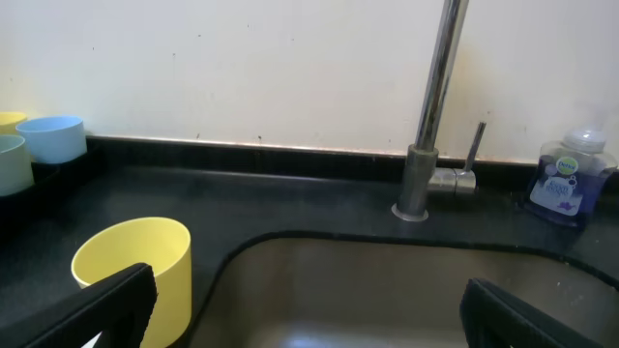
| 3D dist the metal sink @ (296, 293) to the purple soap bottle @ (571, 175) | 0.385 meters |
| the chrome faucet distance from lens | 0.392 meters |
